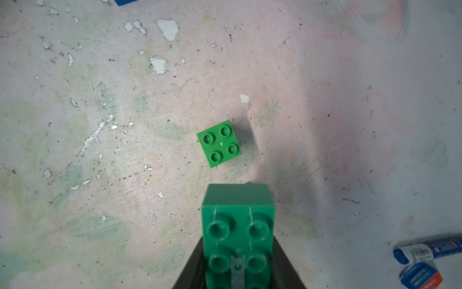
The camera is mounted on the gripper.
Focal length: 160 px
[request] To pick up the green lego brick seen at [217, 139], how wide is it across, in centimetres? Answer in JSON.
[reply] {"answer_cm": 3.0}
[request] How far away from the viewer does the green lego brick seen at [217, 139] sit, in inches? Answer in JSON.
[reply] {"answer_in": 5.6}
